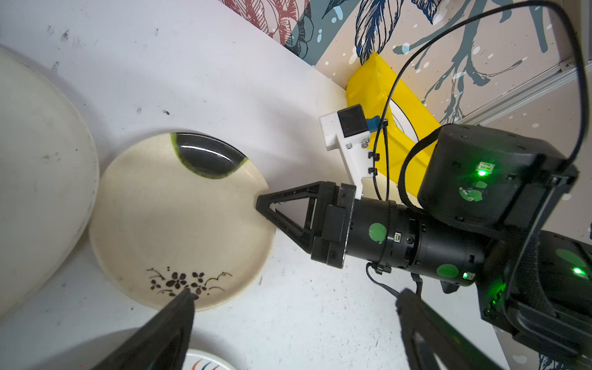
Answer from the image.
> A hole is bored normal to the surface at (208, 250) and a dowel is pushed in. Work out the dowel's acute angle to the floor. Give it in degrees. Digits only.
89
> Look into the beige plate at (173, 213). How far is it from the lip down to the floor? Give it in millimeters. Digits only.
17
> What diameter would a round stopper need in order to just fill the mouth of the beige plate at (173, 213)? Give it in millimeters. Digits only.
137
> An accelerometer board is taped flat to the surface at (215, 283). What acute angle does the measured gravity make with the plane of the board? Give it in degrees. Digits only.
58
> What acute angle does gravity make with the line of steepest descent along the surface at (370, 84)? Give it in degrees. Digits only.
13
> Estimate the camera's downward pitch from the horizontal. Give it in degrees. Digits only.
44
